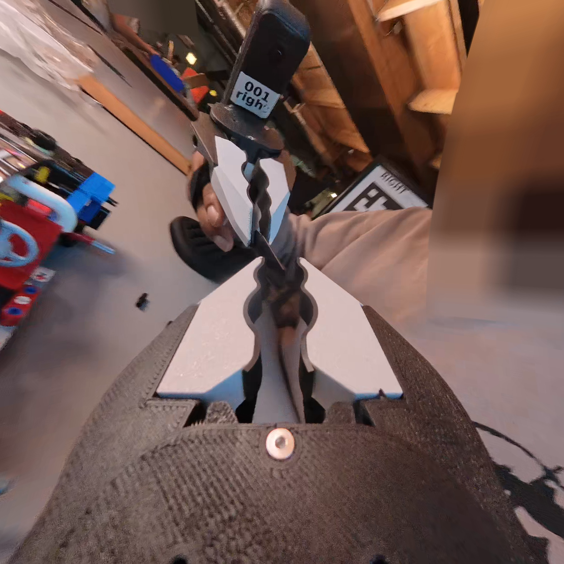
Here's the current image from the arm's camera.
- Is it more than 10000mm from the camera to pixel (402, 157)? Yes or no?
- no
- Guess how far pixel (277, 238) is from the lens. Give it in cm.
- Depth: 41.7cm.
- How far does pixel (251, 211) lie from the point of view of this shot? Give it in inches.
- 6.5in.
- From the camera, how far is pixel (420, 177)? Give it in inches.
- About 171.9in from the camera.
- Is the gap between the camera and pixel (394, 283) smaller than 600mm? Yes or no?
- yes
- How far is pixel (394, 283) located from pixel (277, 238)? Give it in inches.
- approx 8.1in
